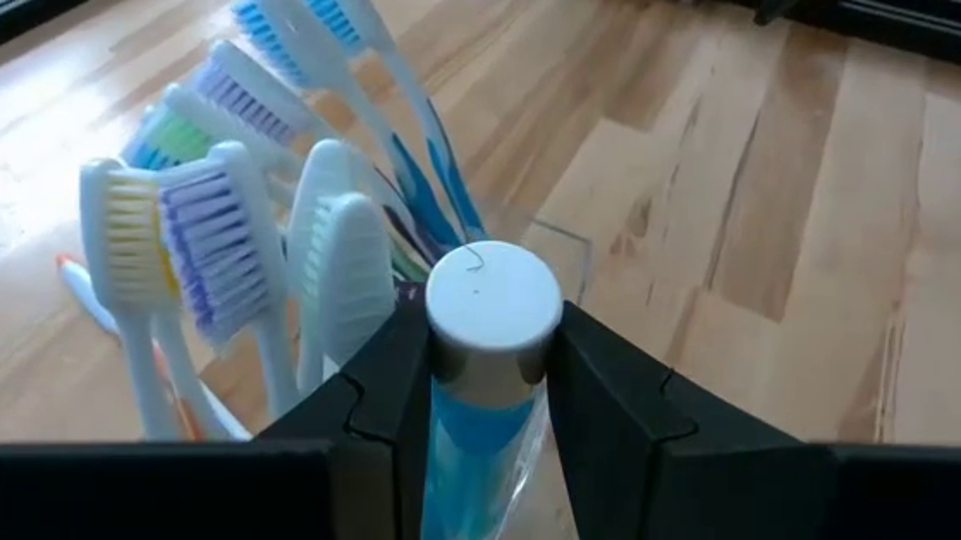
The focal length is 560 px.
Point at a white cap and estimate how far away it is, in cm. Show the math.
Position in the image: (490, 289)
Opposite edges: (493, 241), (493, 406)
Size in the image = 406 − 241 = 165 px
Actual size ≈ 2.8 cm
Depth = focal length × actual size ÷ size in the image = 560 × 2.8 ÷ 165 = 9.5 cm
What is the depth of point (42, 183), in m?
0.322
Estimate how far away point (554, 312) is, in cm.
8.9
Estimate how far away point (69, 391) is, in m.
0.242
